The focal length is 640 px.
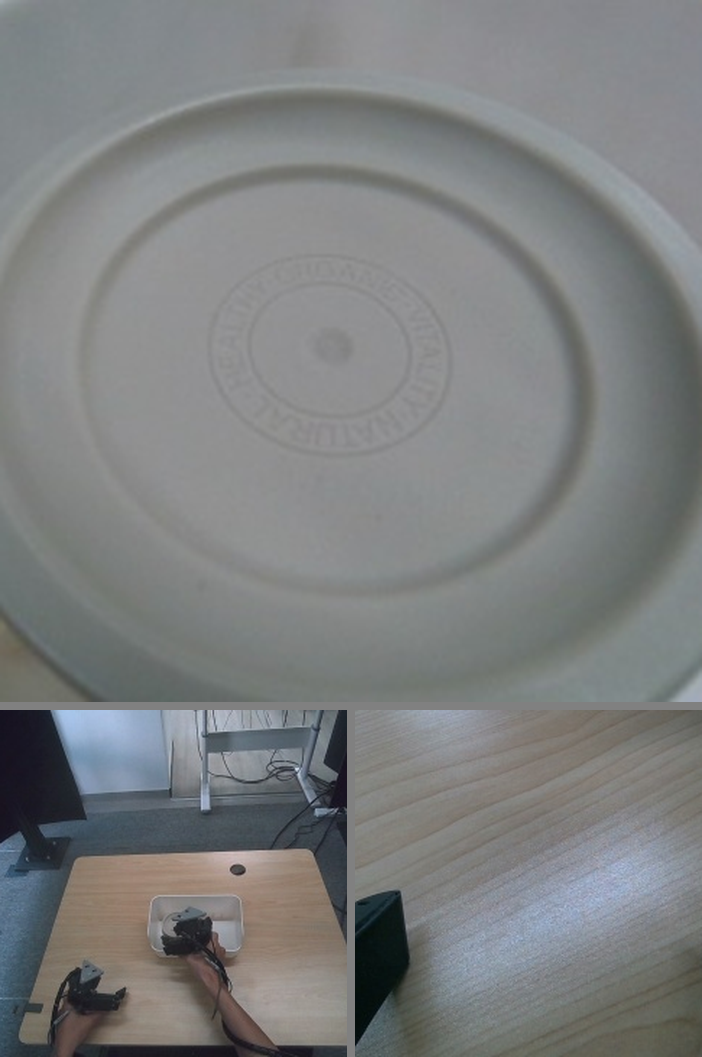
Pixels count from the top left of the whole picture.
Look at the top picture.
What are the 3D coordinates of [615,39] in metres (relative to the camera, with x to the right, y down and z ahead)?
(0.045, -0.054, 0.118)

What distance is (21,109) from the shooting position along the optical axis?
0.315 ft

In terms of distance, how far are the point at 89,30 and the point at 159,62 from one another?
0.057 feet

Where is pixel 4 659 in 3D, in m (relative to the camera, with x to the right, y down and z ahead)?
(-0.060, 0.054, 0.102)

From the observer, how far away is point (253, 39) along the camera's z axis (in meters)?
0.136

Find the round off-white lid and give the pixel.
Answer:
(347, 387)

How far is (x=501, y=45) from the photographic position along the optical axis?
0.419 feet

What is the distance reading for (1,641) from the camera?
0.104 metres

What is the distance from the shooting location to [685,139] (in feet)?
0.399

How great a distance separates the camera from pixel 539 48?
0.409 ft

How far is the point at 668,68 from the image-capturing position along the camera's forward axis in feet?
0.383

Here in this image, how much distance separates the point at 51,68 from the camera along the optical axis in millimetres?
98
